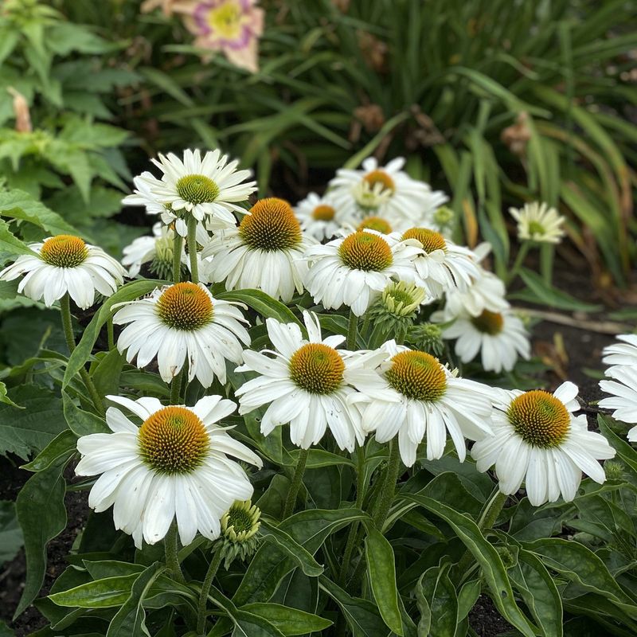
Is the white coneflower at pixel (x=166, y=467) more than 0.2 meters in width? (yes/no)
no
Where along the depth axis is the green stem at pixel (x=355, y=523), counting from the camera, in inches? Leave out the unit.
24.9
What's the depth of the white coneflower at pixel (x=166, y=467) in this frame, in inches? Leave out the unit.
21.9
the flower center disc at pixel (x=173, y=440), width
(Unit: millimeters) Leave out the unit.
32
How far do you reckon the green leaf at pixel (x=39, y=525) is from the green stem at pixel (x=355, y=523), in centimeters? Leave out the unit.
16.1
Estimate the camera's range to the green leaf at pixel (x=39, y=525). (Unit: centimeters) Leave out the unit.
63.2
